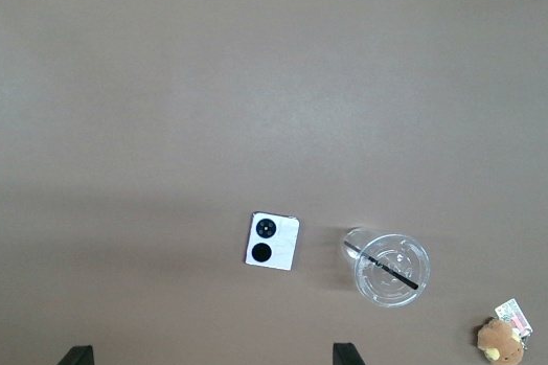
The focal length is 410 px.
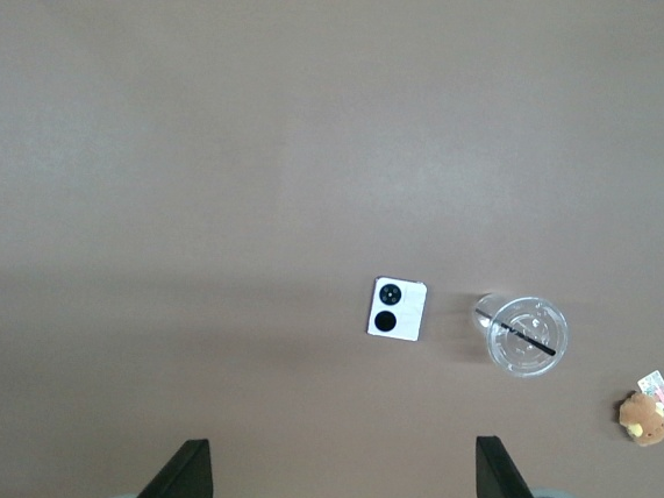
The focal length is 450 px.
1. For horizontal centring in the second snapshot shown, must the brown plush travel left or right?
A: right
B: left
B: left
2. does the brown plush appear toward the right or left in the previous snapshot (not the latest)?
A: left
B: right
B: right
